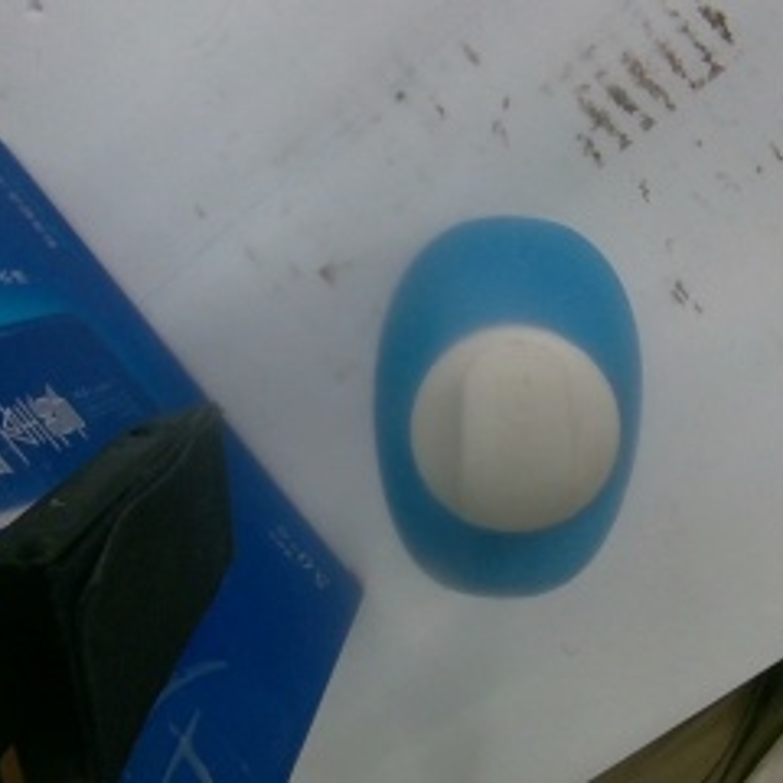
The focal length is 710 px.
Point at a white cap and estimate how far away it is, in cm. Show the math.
Pixel: (517, 429)
Endpoints: (412, 427), (618, 427)
Size in the image = 618 - 412 = 206 px
Physical size ≈ 3.2 cm
Distance from the camera = focal length * physical size / size in the image = 710 * 3.2 / 206 = 11.0 cm
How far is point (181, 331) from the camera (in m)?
0.300
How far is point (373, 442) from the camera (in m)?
0.306
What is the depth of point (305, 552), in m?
0.290
